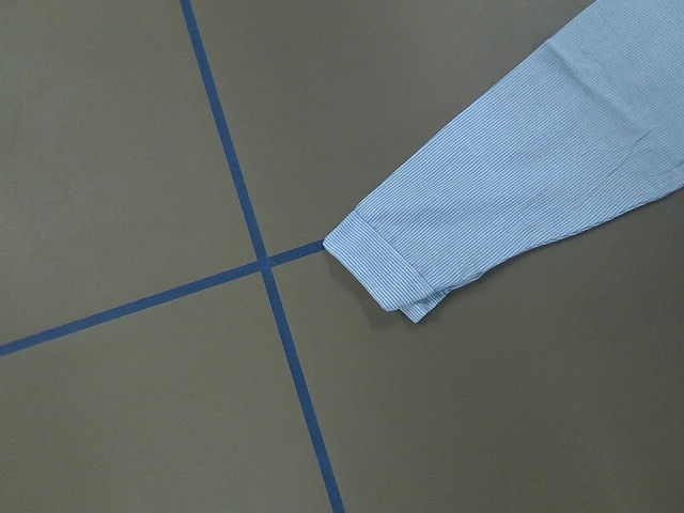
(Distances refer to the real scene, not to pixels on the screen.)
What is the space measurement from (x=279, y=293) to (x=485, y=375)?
19.7 centimetres

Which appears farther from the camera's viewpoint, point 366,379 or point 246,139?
point 246,139

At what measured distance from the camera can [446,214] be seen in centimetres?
45.0

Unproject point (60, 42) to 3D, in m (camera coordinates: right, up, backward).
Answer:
(-0.285, 0.220, -0.500)

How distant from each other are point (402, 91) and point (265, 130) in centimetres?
13.5

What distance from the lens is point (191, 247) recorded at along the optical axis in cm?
46.5

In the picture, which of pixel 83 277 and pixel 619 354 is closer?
pixel 619 354

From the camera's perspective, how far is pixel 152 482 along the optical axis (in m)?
0.440

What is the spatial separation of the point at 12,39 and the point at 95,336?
31.9 cm

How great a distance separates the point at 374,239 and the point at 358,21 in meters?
0.217

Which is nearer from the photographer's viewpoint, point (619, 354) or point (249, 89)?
point (619, 354)

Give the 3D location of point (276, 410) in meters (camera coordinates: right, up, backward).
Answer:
(-0.059, -0.135, -0.442)

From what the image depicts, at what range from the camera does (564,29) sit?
46.7 centimetres

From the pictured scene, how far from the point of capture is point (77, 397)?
454 mm

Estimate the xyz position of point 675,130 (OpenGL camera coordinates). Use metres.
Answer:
(0.303, 0.117, -0.450)

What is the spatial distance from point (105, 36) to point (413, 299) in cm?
40.1

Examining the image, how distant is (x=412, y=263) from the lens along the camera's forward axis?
0.441m

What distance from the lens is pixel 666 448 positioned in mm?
419

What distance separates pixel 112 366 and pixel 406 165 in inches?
12.90

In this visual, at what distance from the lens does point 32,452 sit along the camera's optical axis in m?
0.450

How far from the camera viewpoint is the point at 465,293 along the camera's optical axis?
17.56 inches
